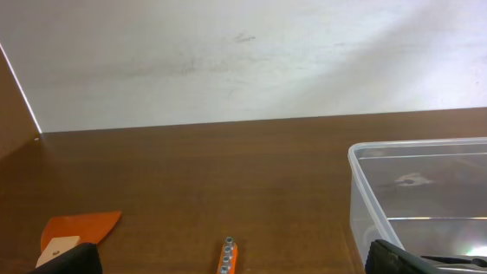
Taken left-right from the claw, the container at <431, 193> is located 8.8 inches to the right.
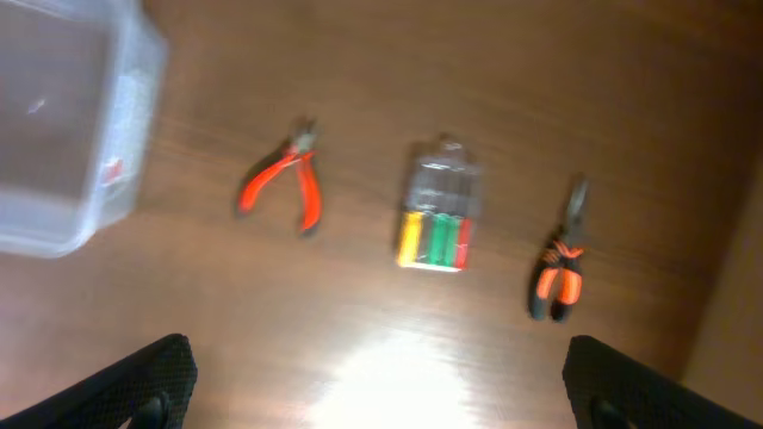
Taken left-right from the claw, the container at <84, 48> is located 10.0 inches to the left.
